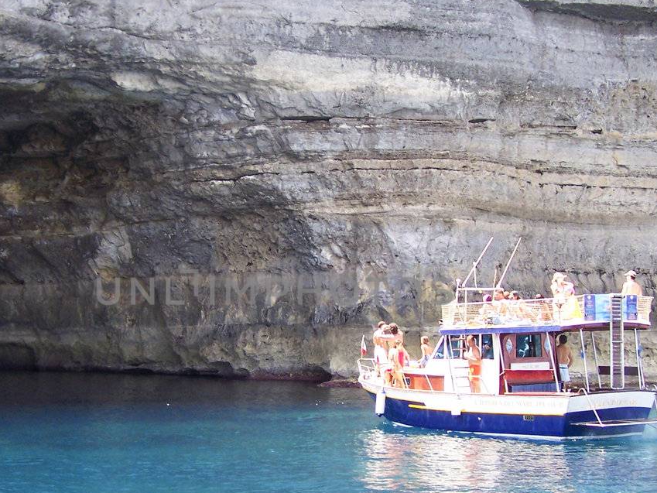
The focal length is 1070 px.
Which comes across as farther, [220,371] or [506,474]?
[220,371]

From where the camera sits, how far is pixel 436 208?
31.9 metres

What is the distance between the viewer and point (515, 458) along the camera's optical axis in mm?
18996

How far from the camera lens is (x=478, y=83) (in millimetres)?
32364

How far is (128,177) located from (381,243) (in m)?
9.16

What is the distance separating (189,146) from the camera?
32.7m

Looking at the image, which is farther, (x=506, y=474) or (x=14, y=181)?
(x=14, y=181)

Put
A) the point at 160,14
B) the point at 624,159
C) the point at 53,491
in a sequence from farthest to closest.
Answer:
the point at 624,159 > the point at 160,14 > the point at 53,491

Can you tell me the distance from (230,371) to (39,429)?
14750 millimetres

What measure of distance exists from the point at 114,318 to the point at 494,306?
18.8m

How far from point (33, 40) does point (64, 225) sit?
11.9 meters

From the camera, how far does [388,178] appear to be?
3183cm

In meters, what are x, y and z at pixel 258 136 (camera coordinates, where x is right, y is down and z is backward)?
(-2.08, -3.23, -31.67)

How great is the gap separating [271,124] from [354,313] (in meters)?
6.22

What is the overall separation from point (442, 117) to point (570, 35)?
5712 mm

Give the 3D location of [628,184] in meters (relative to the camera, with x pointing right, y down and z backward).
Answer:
(9.35, -1.91, -34.08)

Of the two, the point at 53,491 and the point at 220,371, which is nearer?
the point at 53,491

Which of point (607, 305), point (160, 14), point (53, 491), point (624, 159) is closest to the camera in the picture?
point (53, 491)

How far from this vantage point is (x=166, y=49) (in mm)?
29125

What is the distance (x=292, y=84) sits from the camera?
30795 mm

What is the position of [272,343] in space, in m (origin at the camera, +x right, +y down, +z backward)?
(-1.85, 3.16, -34.86)

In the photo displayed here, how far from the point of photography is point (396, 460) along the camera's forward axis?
18.4 m

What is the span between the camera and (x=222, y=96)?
3090cm
